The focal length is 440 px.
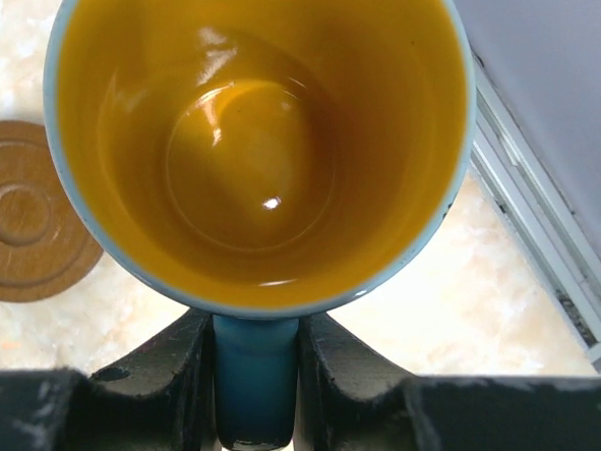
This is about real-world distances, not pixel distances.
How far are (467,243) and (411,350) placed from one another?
3.12 inches

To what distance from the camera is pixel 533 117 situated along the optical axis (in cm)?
31.9

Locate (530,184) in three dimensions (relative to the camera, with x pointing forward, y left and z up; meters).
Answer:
(0.333, -0.168, 0.030)

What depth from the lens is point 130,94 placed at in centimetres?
10.7

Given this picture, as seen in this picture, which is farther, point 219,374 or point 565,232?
point 565,232

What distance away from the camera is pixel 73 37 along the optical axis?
84mm

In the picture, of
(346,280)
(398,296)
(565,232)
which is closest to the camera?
(346,280)

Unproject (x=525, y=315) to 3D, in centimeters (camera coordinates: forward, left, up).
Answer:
(30.4, -15.0, -6.0)

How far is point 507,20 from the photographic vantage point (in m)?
0.285

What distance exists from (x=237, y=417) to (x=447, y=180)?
0.240 feet

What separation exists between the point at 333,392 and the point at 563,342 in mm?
307

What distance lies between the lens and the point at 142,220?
10.7 cm

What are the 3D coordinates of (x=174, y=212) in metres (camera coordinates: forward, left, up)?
(0.130, 0.038, 0.004)

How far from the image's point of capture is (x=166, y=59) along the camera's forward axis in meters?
0.111

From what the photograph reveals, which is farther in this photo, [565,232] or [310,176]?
[565,232]

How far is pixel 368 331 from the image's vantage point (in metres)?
0.292

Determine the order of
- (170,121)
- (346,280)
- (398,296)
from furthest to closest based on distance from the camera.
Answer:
1. (398,296)
2. (170,121)
3. (346,280)

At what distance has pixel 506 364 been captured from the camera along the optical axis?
1.003 ft

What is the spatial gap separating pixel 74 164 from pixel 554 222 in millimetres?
329

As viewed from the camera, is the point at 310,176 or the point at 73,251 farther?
the point at 73,251

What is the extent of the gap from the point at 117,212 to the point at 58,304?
212 mm

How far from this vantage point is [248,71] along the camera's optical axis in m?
0.128

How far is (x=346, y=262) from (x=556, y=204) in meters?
0.289
